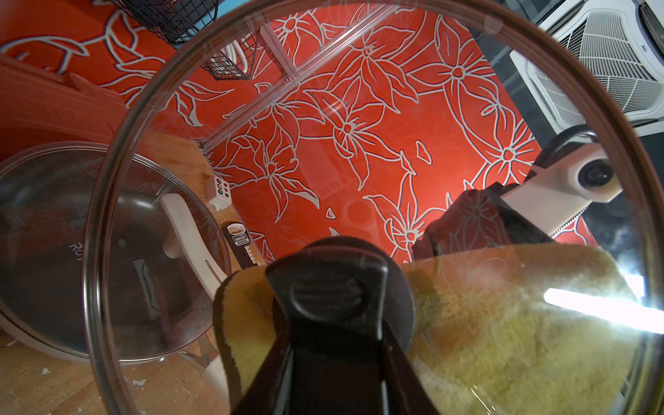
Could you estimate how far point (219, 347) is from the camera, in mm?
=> Looks like 100 millimetres.
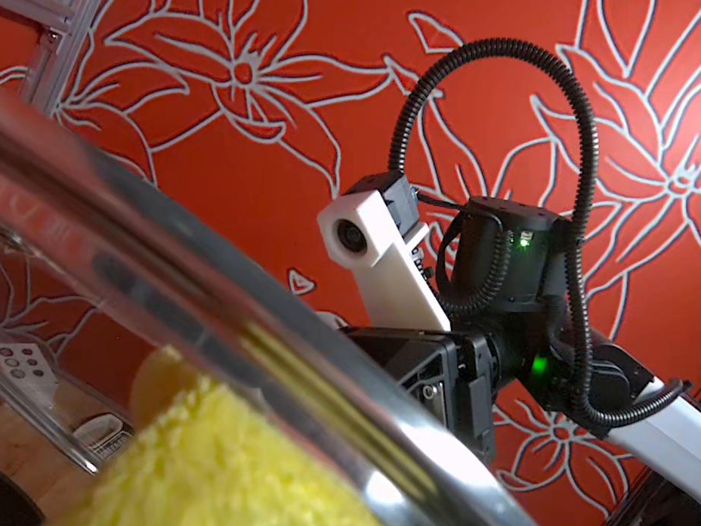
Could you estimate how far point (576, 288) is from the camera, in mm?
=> Looks like 324 millimetres.
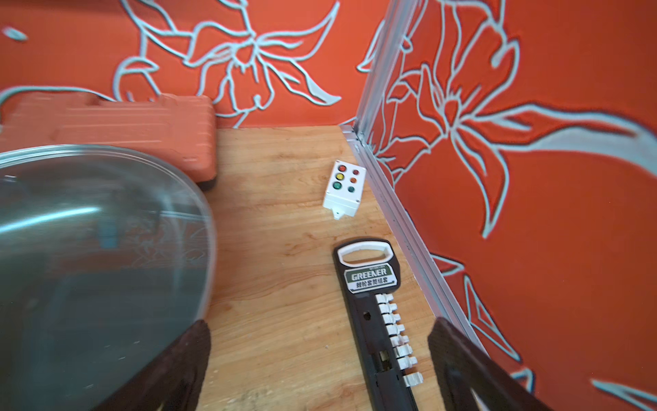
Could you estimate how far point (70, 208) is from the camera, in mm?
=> Looks like 289 millimetres.
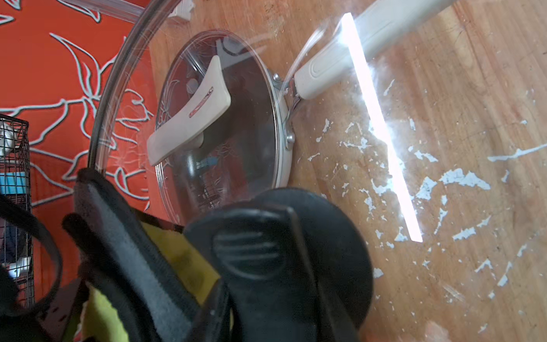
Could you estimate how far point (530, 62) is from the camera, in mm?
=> Looks like 211 millimetres.
